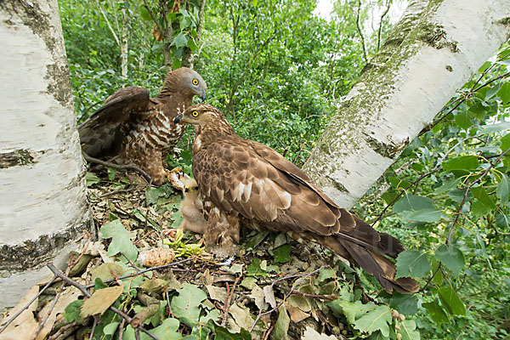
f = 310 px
Q1. At what distance from the camera does the fallen oak leaf at 100,301 appear?
A1. 42.7 cm

Q2. Say whether the green leaf at 350,308 is located less than 100 cm from the camera that shot this.
A2. yep

Q3. which is deeper the spot at 36,165 or the spot at 78,243
A3. the spot at 78,243

Q4. What distance is the spot at 41,268 from the camera at?
A4. 49.0 cm

Q5. Report the depth value at the thin twig at 145,271.
A5. 48.5 cm

Q6. How far does the camera sit from the spot at 94,248?
A6. 54.6 cm

